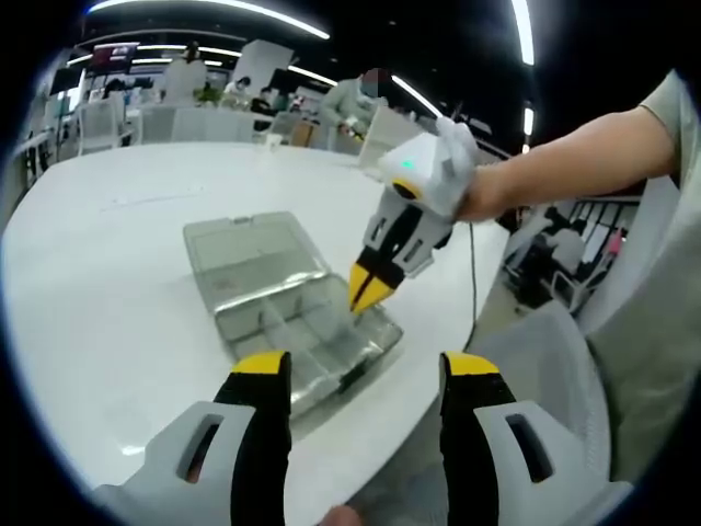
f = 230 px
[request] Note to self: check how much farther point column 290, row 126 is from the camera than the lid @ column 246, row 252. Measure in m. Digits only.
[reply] 2.300
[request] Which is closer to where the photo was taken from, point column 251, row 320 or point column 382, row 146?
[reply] point column 251, row 320
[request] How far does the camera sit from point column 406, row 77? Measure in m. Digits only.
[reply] 3.684
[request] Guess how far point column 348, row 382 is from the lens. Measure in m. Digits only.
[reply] 0.183
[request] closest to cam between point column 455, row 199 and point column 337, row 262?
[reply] point column 455, row 199
